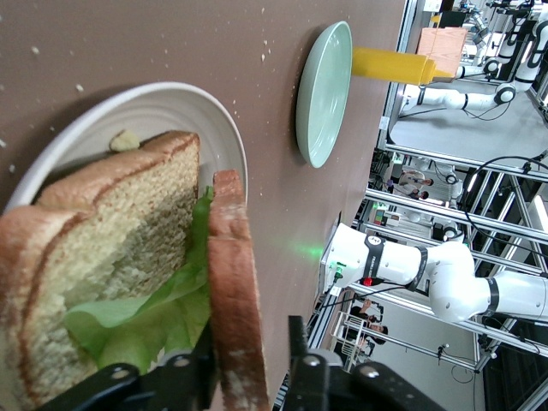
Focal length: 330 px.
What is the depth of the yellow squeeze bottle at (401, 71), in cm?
52.3
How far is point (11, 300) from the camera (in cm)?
10.4
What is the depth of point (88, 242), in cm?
13.0
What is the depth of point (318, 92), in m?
0.478
